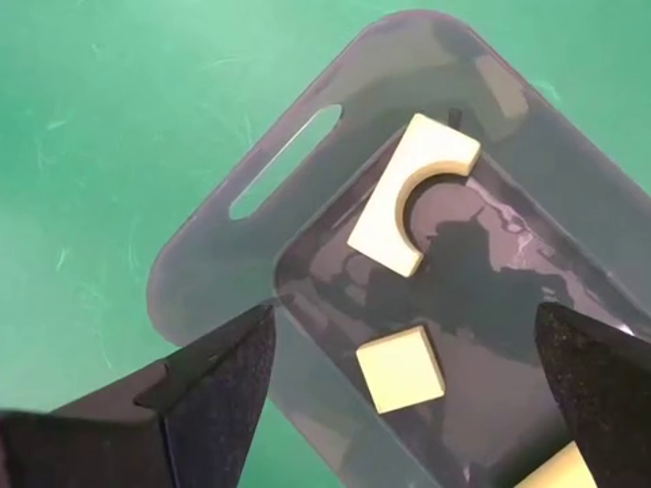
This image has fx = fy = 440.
> Which of the spot at pixel 80,317 and the small square at pixel 398,372 is the camera farther from? Answer in a sentence.
The spot at pixel 80,317 is the farther one.
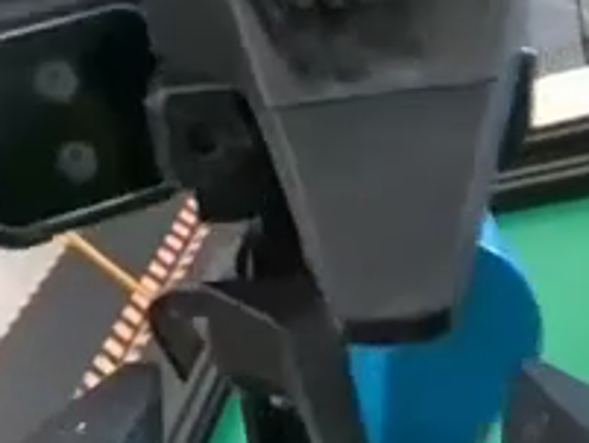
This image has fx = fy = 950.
> Which of the blue block at pixel 452,371 and the spot at pixel 218,115 is the camera farther from? Answer in a sentence.
The spot at pixel 218,115 is the farther one.
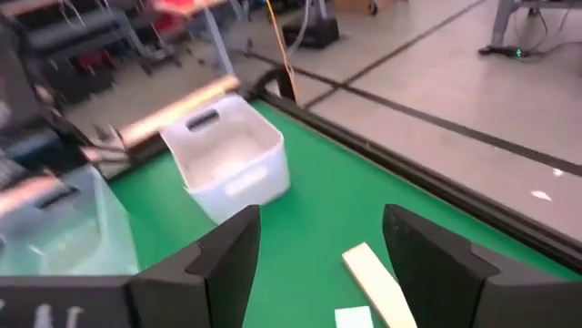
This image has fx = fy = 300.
> Which of the spot at pixel 341,298 and the spot at pixel 196,272 is the camera farther from? Answer in a sentence.
The spot at pixel 341,298 is the farther one.
